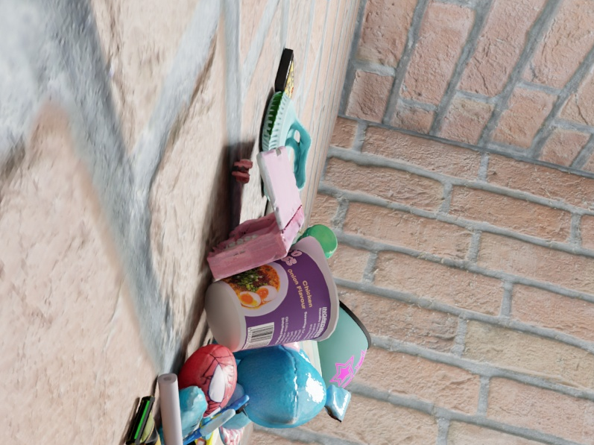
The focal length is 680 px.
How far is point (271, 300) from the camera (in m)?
0.743
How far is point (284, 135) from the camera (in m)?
1.010
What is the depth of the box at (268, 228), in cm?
82.2
